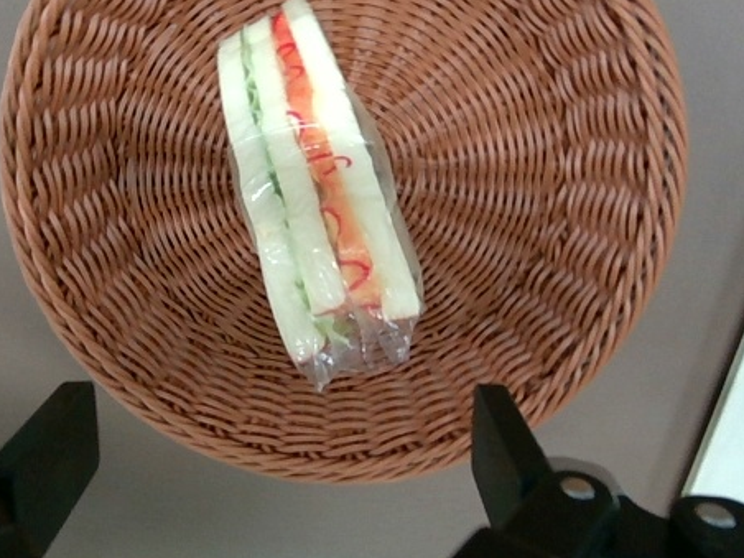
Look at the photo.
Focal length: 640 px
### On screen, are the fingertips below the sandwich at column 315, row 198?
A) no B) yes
B) yes

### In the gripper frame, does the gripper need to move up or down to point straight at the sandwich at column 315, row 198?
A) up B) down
A) up

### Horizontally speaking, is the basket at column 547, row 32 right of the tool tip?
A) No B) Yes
B) Yes

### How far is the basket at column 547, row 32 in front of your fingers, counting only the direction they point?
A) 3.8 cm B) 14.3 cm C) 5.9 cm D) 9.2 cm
B) 14.3 cm

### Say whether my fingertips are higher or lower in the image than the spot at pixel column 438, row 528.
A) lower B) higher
B) higher

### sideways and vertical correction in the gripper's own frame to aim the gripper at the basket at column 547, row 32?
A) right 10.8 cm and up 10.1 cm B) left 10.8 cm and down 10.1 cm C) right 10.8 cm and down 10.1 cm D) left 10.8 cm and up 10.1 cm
A) right 10.8 cm and up 10.1 cm

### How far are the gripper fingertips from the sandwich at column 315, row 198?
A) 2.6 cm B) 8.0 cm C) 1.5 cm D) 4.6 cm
B) 8.0 cm

